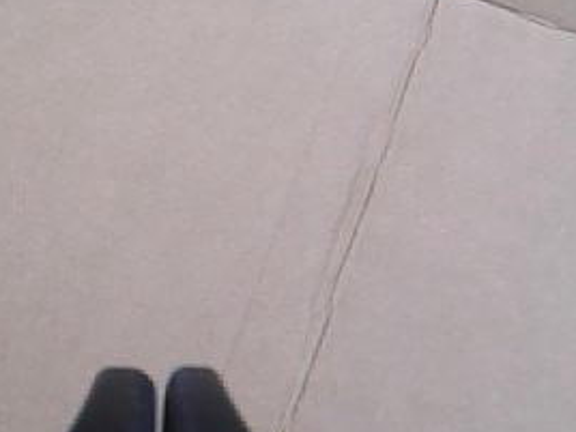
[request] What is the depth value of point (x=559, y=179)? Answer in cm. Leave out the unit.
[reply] 32.8
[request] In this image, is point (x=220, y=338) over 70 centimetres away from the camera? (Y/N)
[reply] N
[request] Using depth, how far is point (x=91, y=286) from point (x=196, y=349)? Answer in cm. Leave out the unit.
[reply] 3.4
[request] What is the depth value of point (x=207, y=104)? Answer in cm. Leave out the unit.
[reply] 31.7
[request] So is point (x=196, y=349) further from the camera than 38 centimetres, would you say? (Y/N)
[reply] N
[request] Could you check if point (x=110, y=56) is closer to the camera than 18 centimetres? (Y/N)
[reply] N
